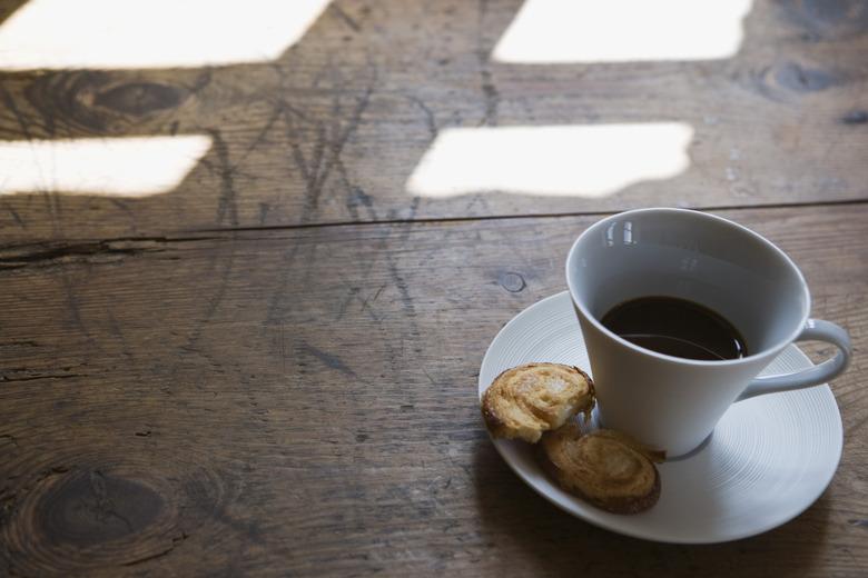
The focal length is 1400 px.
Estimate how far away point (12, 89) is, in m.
0.767
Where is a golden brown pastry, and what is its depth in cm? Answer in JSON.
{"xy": [603, 468], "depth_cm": 53.2}
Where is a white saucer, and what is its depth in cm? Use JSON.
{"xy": [710, 478], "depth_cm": 54.6}
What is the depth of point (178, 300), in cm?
63.9
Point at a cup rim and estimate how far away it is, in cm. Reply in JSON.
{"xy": [674, 358], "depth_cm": 51.3}
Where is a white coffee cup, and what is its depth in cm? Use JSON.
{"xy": [707, 282], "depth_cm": 57.2}
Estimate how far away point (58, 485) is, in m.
0.557
